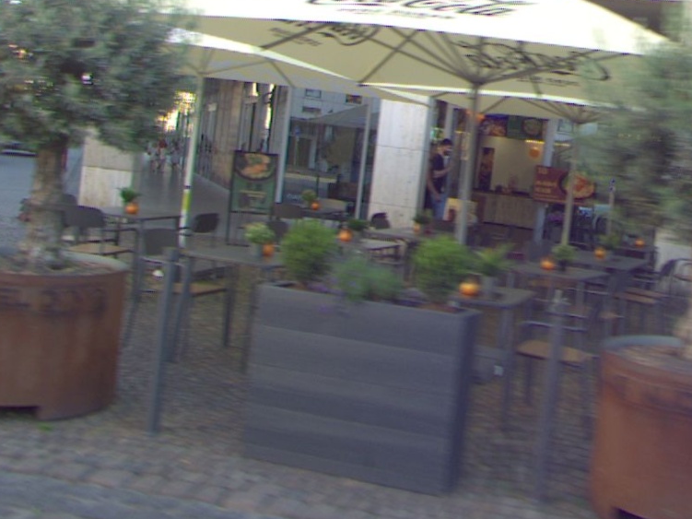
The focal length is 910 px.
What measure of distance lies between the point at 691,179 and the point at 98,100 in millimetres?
3224

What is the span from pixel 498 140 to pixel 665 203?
2248 centimetres

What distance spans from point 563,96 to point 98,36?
190 inches

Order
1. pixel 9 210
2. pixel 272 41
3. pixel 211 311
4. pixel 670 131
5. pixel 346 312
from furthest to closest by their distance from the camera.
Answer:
pixel 9 210 > pixel 211 311 > pixel 272 41 > pixel 346 312 > pixel 670 131

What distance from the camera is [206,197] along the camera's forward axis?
23.3m

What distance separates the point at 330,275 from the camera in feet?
15.6

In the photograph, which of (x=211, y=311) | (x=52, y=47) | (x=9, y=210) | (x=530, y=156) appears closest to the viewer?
(x=52, y=47)

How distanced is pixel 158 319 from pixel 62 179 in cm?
291

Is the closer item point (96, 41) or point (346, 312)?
point (346, 312)

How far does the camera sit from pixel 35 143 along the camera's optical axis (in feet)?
17.0

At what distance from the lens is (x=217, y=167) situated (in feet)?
88.9

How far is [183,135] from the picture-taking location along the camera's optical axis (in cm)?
576

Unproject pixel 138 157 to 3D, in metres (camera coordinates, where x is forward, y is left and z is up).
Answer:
(5.28, 1.09, 0.55)

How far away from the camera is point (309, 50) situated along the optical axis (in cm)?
805

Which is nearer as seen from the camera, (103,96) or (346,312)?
(346,312)

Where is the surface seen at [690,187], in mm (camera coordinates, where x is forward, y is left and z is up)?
(3936, -1565, 310)

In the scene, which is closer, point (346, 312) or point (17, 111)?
point (346, 312)

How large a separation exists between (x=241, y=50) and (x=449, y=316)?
4.34 meters

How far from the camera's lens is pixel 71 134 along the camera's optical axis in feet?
16.7

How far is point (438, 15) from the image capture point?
17.8 ft

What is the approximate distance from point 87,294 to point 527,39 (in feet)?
8.91

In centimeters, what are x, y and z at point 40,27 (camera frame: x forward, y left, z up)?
(482, 146, 111)

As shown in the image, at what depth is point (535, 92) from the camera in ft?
28.1
